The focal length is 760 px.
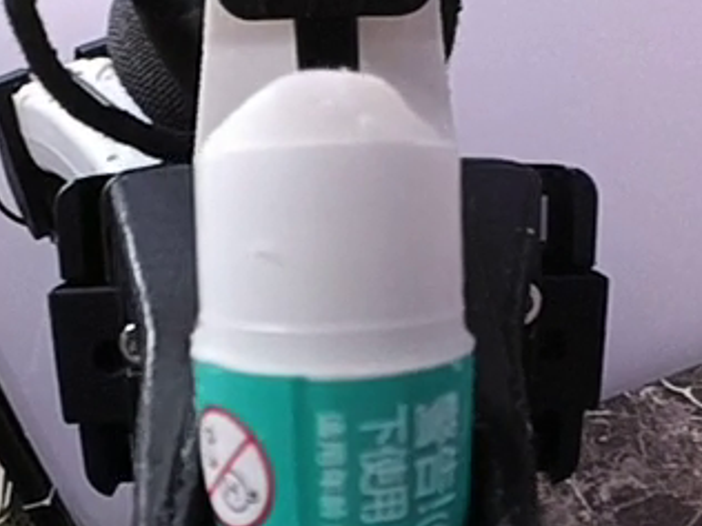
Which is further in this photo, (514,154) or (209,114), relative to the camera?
(514,154)

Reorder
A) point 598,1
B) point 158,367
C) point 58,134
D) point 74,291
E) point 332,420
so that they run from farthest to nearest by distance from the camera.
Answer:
point 598,1 → point 58,134 → point 74,291 → point 158,367 → point 332,420

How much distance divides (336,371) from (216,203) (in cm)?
1.5

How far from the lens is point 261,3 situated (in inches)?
4.55

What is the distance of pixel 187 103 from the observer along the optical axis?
0.200 meters

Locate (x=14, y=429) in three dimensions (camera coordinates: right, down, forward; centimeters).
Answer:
(-34.3, 16.2, 70.9)

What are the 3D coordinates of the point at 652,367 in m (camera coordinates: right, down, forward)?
(0.322, 0.105, 0.766)

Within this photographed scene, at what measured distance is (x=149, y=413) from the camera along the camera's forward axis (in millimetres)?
68

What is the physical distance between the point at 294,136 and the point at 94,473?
4.61 inches

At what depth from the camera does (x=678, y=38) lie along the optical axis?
0.697 meters

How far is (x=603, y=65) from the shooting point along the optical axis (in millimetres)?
696

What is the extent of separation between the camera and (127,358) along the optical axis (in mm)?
133

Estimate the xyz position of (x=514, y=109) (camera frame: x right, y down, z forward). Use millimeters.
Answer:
(152, -146, 698)

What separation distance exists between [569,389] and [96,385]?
0.091m

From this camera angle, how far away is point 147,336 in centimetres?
7.7

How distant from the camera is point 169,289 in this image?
8.4 cm

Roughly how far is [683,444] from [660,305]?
19.7cm

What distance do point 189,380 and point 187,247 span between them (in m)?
0.026

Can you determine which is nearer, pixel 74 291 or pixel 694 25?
pixel 74 291

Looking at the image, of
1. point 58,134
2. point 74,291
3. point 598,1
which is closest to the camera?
point 74,291

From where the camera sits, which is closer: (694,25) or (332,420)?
(332,420)

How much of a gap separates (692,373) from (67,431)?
0.632 meters

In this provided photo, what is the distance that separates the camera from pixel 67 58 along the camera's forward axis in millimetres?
650
